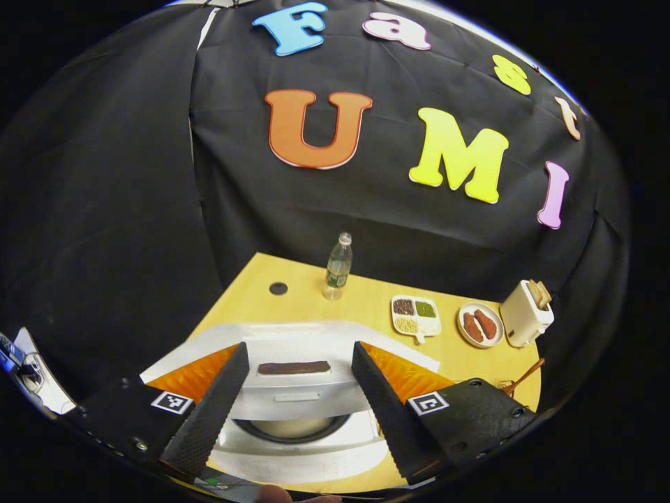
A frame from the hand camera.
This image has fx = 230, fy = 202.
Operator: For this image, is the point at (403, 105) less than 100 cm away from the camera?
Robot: Yes
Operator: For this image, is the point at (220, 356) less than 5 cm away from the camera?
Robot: No
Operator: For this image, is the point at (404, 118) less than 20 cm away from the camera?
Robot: No
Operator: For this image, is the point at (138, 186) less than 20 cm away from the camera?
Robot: No
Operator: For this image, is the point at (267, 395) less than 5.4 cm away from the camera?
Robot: No
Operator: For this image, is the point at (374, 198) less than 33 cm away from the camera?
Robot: No
